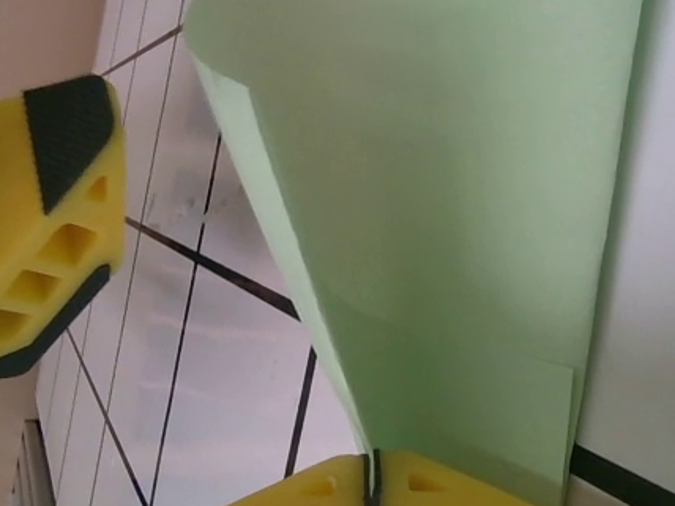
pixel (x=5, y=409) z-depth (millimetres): 629
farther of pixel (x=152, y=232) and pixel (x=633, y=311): pixel (x=152, y=232)
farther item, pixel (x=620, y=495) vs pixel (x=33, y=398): pixel (x=33, y=398)
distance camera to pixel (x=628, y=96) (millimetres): 82
